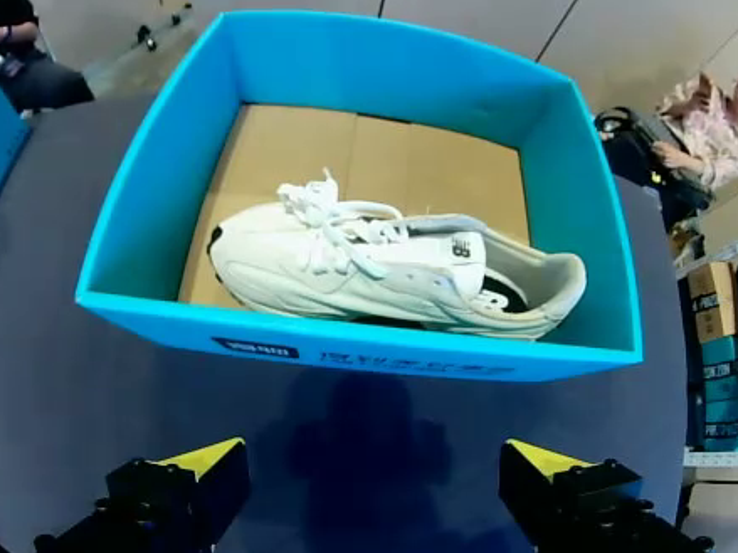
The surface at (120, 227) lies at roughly 19 centimeters from the camera.
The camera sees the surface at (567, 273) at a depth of 23 centimeters.
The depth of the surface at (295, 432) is 27 centimeters.
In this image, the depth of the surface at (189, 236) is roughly 31 centimeters.
